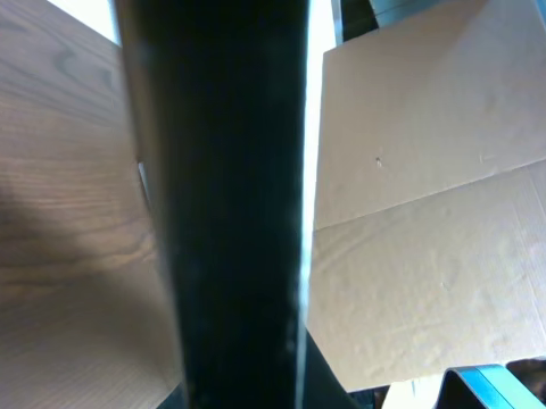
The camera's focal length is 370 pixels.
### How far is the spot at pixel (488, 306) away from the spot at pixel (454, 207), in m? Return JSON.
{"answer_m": 0.235}

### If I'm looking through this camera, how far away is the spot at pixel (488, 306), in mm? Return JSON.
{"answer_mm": 848}

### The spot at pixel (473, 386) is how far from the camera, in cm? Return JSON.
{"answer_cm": 13.6}

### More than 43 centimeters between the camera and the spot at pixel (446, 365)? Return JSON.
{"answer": true}

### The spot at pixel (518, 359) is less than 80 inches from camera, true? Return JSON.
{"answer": true}

